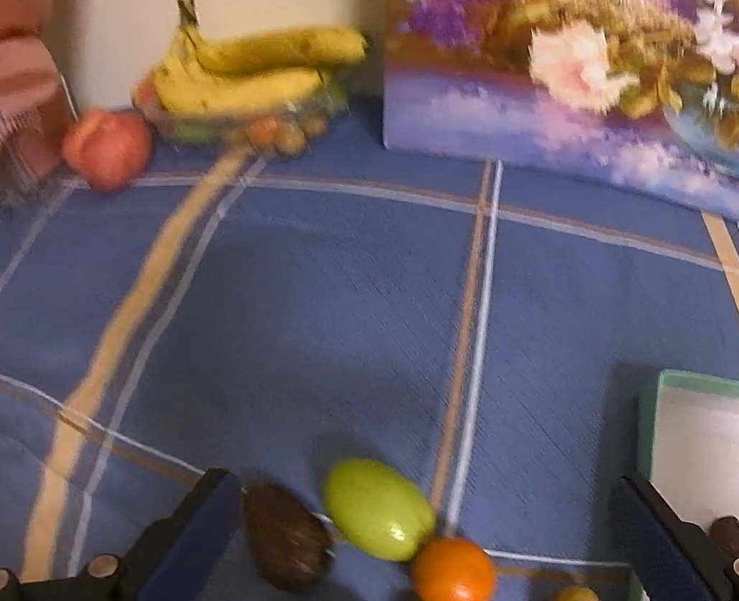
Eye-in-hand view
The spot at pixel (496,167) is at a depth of 339 mm.
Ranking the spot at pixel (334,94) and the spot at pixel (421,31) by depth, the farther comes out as the spot at pixel (334,94).
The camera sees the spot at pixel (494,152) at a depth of 340 mm.
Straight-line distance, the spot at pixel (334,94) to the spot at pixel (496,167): 155 mm.
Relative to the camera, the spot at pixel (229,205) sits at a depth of 329 mm.
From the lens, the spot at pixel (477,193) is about 318 mm away.
